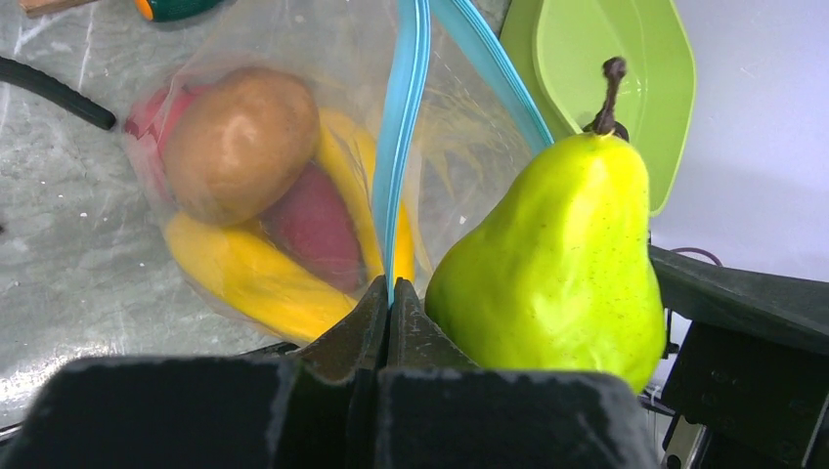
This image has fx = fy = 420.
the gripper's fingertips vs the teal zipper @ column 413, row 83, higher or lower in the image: Lower.
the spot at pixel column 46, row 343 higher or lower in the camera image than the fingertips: Lower.
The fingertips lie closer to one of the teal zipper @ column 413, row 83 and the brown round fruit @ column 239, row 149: the teal zipper.
